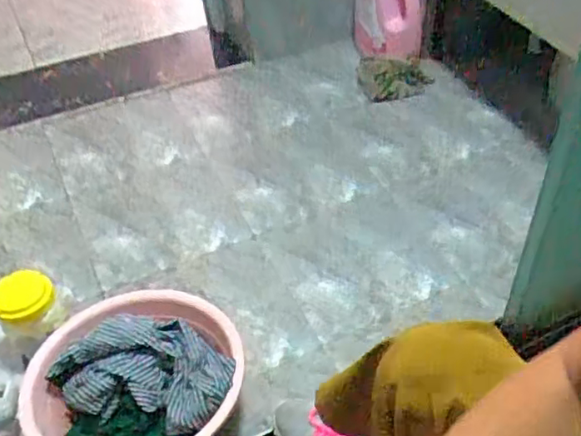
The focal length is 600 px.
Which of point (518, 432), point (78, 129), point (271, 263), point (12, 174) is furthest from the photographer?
point (78, 129)

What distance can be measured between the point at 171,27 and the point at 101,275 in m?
0.88

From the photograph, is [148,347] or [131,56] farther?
[131,56]

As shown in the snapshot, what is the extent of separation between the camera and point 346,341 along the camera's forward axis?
101.7 cm

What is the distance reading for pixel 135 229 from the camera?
1.26m

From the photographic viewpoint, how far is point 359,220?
119.4 cm

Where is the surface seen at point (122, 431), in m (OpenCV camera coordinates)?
(-0.234, 0.302, 0.853)

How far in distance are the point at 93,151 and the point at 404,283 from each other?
75.7 cm

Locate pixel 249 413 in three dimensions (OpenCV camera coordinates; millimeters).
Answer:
(-68, 329, 993)

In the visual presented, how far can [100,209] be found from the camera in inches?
51.04

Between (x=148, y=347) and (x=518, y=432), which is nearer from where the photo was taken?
(x=518, y=432)

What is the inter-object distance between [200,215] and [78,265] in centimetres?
25.3

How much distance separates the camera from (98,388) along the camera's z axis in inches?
34.24

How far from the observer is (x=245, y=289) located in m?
1.12

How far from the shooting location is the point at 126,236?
124.3 centimetres

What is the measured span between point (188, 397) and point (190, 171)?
23.41 inches

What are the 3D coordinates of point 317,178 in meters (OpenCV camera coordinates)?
(0.059, -0.078, 1.250)

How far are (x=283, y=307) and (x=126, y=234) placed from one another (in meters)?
0.36

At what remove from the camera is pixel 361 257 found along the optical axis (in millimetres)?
1148

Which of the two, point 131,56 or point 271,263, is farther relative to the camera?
point 131,56

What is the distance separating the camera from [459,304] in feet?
3.52

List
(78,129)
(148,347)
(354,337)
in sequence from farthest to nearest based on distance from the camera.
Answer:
(78,129) → (354,337) → (148,347)

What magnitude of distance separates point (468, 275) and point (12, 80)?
3.951 ft
